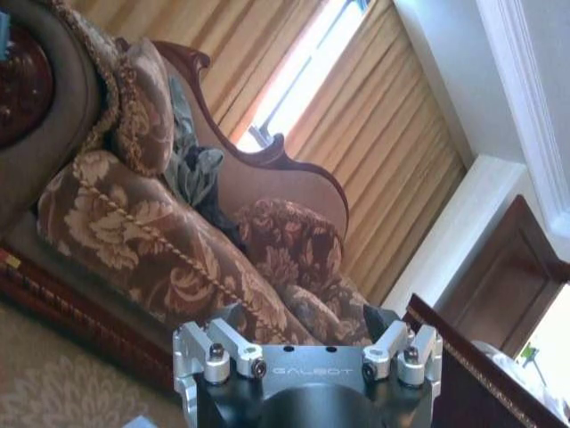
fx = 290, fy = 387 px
[INFO] real distance the surface at [228, 37] to the surface at [143, 135]: 1.50 metres
[INFO] Euclidean distance the surface at [357, 140] to the surface at [79, 401]: 2.52 metres
[INFO] the surface at [126, 371] depth estimate: 1.00 metres
[INFO] spatial distance the surface at [126, 371] to the surface at [255, 141]: 1.77 metres
[INFO] nearest pick (the surface at [228, 37], the surface at [357, 140]): the surface at [228, 37]
